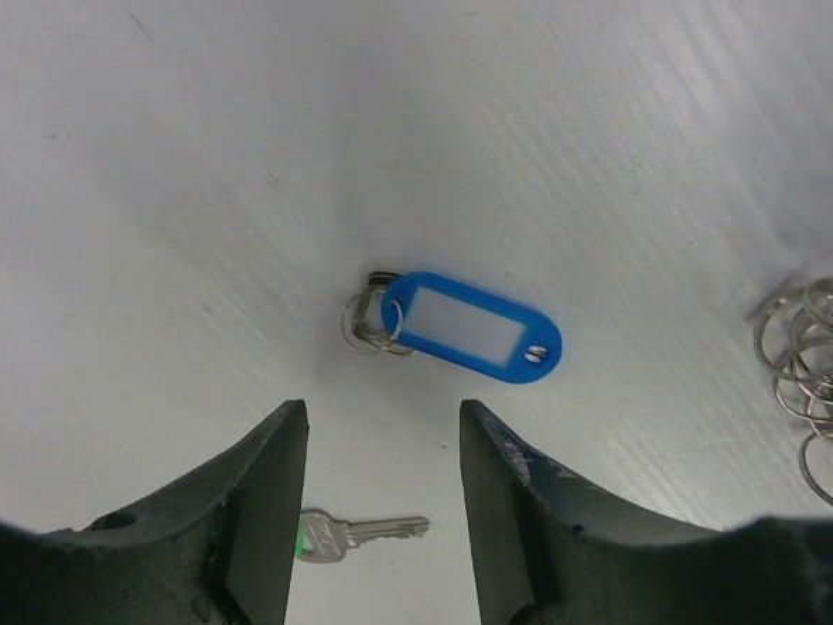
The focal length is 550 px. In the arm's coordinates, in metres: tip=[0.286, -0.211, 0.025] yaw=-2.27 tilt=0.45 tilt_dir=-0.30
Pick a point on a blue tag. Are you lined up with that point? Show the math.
Blue tag: at (447, 318)
Where the gripper would land: (387, 387)
Offset right in the picture: about 0.017 m
Offset up in the picture: about 0.023 m
Picture right, in the arm's axes = (cos(yaw), sin(yaw)) = (cos(-2.27), sin(-2.27)) = (-0.644, -0.765)
Picture up, in the arm's axes = (-sin(yaw), cos(yaw)) = (0.765, -0.644)
Move = offset right * picture right + offset up * picture up = 0.017 * (-0.644, -0.765) + 0.023 * (0.765, -0.644) = (0.007, -0.028) m
Target = tip + move = (0.286, -0.211) + (0.007, -0.028) = (0.293, -0.239) m
Length of the move = sqrt(0.007^2 + (-0.028)^2) = 0.029 m
Lined up (within 0.02 m)? 0.029 >= 0.02, so no
